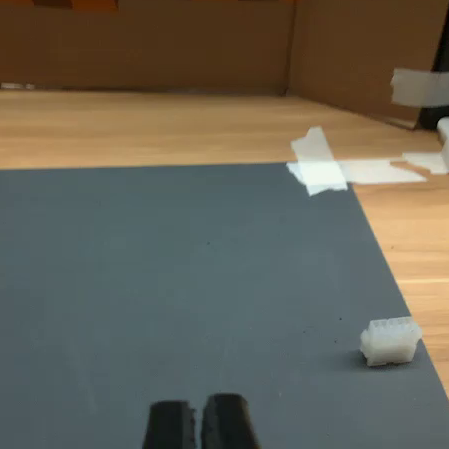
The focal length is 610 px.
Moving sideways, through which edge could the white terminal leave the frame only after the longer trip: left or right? Left.
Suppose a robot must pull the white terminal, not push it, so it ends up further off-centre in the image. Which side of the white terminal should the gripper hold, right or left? Right.
